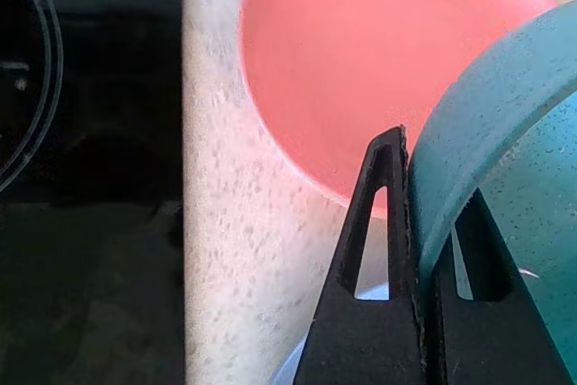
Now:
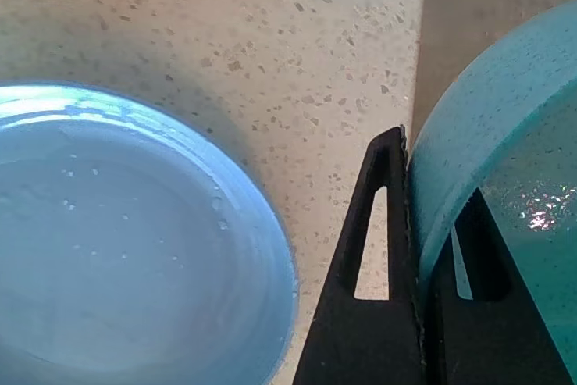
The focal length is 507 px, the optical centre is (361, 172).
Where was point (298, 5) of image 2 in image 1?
hidden
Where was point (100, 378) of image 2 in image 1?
out of view
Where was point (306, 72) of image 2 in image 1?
hidden
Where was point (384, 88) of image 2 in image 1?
out of view
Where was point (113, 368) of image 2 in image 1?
out of view
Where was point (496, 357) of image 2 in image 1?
on the gripper
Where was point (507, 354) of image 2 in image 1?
on the gripper
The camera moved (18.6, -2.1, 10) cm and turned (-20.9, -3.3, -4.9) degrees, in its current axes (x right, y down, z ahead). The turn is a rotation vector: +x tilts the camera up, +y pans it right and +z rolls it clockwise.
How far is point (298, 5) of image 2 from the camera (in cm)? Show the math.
Same point in image 1: hidden, so can't triangulate
Estimated depth ≈ 23.1 cm
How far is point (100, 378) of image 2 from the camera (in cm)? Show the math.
Same point in image 1: out of view, so can't triangulate
Estimated depth ≈ 26.8 cm
